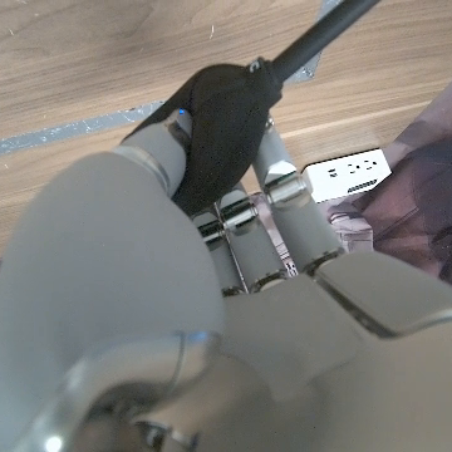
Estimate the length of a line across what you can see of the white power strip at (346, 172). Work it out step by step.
Real span ≈ 6.3 cm
Edges: (343, 157), (352, 193)
Apparent span = √((352 − 343)² + (193 − 157)²) = 37 px
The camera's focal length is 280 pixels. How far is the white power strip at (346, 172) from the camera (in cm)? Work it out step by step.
Depth = focal length × real span ÷ apparent span = 280 × 6.3 ÷ 37 = 47.7 cm
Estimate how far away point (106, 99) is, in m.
0.25
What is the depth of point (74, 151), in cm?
30.7
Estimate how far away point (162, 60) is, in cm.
23.3
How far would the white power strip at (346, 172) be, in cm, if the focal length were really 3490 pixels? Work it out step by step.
Depth = focal length × real span ÷ apparent span = 3490 × 6.3 ÷ 37 = 594.2 cm
